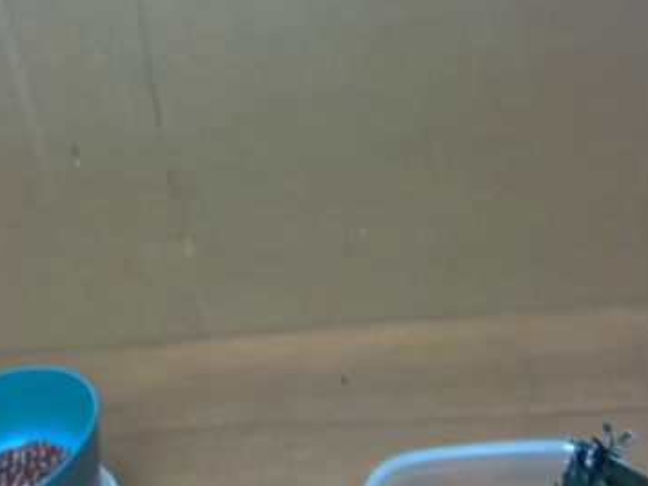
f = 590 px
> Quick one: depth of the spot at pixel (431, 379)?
It's 559 mm away.
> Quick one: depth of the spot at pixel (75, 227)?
It's 632 mm away.
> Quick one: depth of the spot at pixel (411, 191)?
It's 609 mm away.
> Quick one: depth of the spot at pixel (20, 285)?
It's 660 mm away.
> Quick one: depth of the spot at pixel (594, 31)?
It's 551 mm away.
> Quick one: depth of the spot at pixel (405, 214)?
It's 618 mm away.
